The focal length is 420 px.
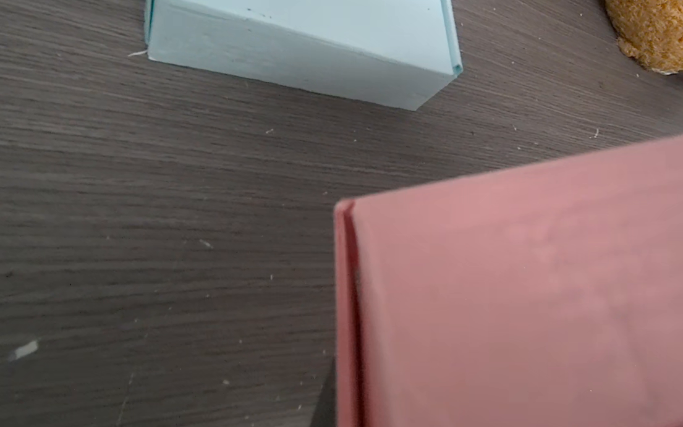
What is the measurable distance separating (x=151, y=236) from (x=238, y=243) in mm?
34

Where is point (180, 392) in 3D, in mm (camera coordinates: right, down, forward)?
(-57, 58, 165)

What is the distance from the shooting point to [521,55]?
0.32 m

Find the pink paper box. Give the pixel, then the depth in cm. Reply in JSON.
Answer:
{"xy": [657, 302], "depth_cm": 5.5}

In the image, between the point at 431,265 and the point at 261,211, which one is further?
the point at 261,211

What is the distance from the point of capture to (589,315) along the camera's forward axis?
0.06 metres

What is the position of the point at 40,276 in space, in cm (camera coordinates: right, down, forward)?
(-10.1, 1.8, 15.2)

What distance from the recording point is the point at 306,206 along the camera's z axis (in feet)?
0.66

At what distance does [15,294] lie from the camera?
14.8 centimetres

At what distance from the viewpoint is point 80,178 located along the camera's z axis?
162 millimetres

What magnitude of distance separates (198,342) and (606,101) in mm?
384

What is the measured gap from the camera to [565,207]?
0.06 metres

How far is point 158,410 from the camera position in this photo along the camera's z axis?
16.0 centimetres

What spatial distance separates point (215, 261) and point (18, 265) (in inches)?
2.49

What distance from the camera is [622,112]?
372 millimetres

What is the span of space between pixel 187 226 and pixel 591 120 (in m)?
0.34

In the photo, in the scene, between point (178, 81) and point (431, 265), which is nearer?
point (431, 265)

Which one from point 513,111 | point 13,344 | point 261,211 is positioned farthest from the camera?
point 513,111
